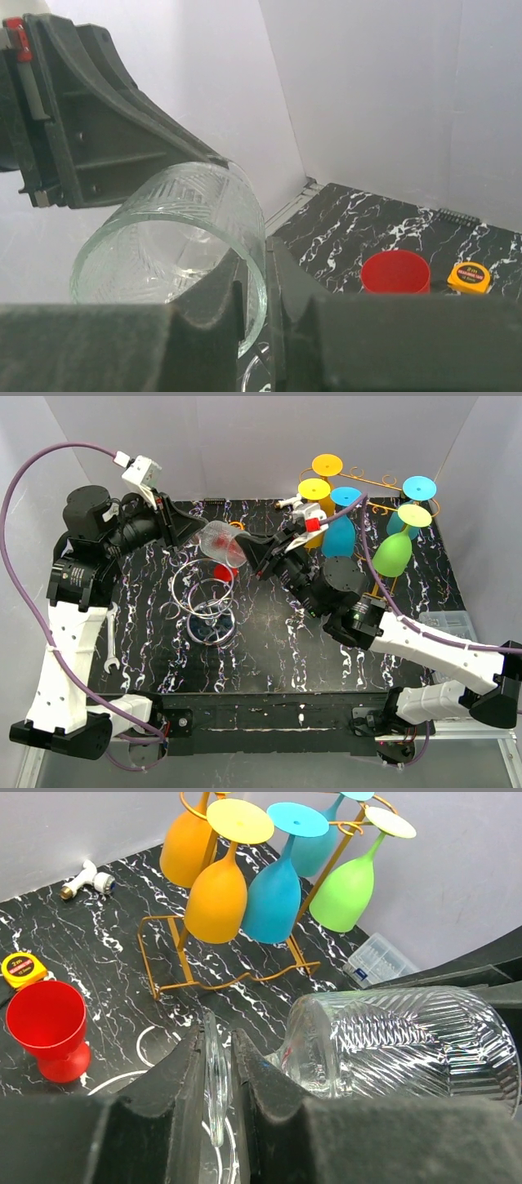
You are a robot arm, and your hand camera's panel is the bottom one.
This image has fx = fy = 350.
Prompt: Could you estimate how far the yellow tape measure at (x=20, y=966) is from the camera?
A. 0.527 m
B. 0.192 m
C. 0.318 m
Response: A

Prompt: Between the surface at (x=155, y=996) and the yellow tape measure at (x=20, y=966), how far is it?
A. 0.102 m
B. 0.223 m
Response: B

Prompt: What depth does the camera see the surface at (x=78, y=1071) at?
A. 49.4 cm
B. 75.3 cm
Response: A

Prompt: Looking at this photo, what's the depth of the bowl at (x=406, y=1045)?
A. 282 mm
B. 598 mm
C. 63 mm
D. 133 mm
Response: D

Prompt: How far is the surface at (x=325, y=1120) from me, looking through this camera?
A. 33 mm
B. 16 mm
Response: A

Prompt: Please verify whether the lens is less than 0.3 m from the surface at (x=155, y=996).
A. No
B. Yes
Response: A

